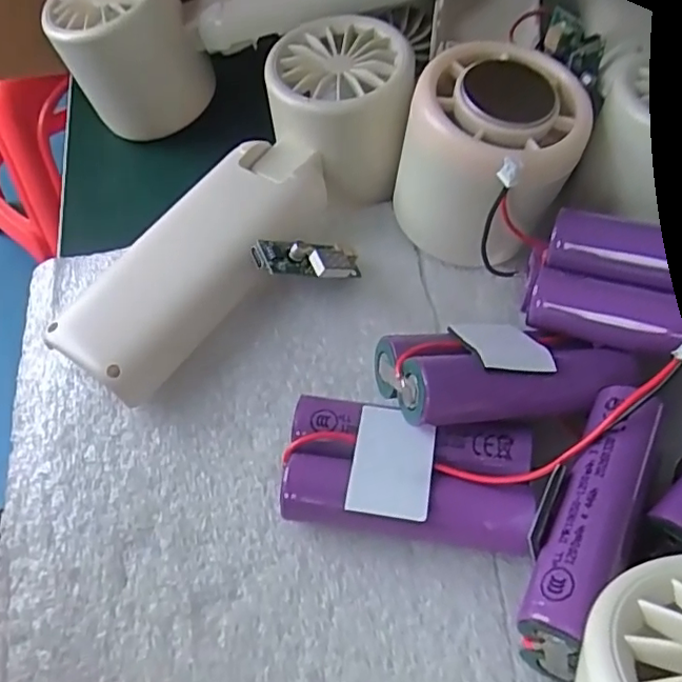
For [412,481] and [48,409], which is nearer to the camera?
[412,481]

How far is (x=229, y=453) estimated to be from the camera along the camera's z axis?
19.0cm

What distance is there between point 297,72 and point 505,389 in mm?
137

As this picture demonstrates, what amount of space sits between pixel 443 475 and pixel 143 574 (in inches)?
3.27

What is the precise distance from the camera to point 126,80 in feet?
0.865

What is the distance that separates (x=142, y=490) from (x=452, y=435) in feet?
0.292

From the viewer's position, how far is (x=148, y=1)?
0.250 metres

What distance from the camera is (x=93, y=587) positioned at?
0.542ft

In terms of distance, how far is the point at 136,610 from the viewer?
161 mm

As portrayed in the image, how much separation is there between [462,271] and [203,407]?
0.340 feet

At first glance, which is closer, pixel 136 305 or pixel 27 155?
pixel 136 305

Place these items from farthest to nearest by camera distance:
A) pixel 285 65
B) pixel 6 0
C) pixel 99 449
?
1. pixel 6 0
2. pixel 285 65
3. pixel 99 449

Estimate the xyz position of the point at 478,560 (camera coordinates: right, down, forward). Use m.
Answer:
(0.037, 0.059, 0.170)

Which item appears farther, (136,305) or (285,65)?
(285,65)

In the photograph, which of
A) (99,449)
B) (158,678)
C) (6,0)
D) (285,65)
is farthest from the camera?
(6,0)

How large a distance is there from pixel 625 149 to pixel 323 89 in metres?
0.104

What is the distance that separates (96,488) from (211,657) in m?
0.059

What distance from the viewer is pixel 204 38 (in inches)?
10.46

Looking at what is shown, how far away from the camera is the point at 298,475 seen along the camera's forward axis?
0.171 meters

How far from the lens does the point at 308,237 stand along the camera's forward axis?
8.40 inches

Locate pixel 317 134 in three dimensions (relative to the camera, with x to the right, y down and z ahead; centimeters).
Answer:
(-0.8, -7.4, 22.8)

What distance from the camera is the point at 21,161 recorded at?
1.107 m

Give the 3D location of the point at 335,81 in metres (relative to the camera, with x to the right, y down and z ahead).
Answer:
(-0.002, -0.093, 0.229)
